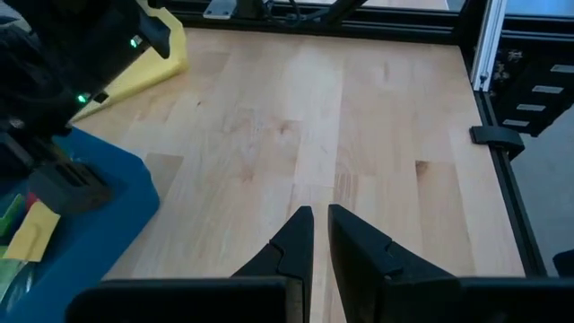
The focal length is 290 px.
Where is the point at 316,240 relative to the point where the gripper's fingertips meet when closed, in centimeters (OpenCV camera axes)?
(1.7, 5.7, 18.4)

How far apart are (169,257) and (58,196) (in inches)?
4.86

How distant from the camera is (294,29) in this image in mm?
499

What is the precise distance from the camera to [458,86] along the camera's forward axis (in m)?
0.417

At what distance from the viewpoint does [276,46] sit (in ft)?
1.594

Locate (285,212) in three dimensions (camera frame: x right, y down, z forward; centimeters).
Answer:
(-0.4, 5.1, 31.3)

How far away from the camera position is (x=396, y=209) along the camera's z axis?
309 millimetres

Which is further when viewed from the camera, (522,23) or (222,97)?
(522,23)

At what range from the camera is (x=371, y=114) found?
39.0 centimetres

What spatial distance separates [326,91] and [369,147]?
11.3cm

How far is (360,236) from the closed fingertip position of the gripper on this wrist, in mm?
33

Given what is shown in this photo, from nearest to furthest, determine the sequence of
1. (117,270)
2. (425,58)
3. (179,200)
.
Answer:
(117,270) → (179,200) → (425,58)

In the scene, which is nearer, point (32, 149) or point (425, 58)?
point (32, 149)

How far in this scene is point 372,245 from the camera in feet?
0.237

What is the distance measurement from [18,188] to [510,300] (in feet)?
1.502

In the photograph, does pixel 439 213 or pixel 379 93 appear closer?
pixel 439 213

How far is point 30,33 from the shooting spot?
200mm

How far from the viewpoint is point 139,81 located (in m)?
0.425

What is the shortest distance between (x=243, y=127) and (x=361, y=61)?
220mm

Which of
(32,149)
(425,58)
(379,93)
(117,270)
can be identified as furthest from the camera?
(425,58)

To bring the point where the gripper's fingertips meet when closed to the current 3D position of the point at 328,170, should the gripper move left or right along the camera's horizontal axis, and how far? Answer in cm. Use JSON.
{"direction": "right", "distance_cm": 3.6}

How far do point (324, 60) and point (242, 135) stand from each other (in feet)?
0.623

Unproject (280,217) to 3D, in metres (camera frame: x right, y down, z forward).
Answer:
(-0.010, 0.056, 0.309)

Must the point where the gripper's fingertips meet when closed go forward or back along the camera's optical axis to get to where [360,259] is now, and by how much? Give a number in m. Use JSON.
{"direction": "back", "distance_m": 0.040}

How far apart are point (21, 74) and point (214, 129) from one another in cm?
21.0

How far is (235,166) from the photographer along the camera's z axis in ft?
1.147

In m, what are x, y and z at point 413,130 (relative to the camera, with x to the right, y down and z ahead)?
(0.160, -0.044, 0.371)
